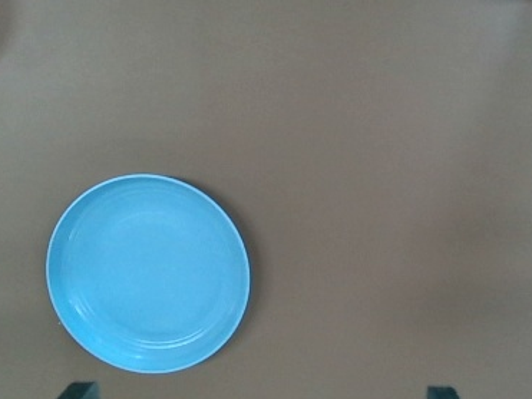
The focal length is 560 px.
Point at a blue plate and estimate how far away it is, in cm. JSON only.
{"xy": [146, 259], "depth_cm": 55.4}
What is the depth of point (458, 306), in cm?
55.7
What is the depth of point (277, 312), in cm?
56.2
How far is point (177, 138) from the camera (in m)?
0.54
